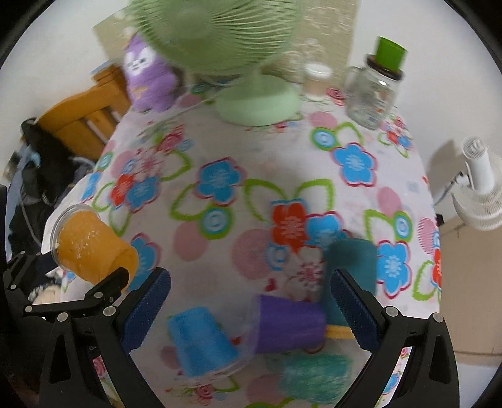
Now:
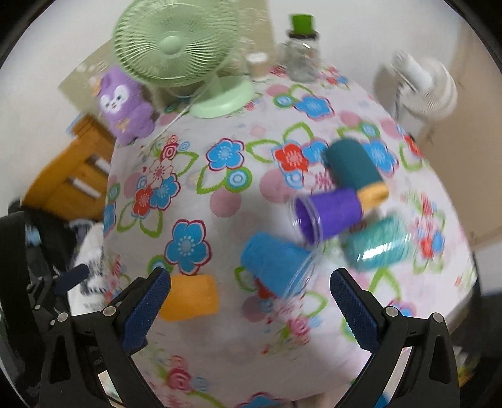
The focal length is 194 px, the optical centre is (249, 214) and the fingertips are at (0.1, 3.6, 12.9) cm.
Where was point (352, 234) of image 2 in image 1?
[302, 355]
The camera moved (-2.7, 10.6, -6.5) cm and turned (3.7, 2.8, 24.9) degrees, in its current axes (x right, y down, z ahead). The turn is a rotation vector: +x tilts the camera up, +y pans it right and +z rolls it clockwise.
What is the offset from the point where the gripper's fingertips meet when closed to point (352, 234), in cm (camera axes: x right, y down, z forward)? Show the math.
Same point in image 1: (302, 355)
Lens distortion: too large to triangulate
Estimated depth: about 21.9 cm
Right of the camera: about 13.1 cm
Down from the camera: about 2.5 cm
Offset = (right, down, depth) - fingertips = (13.1, 2.5, 21.9) - (0.1, 3.6, 12.9) = (13.0, -1.1, 9.0) cm
Between the fingers? no
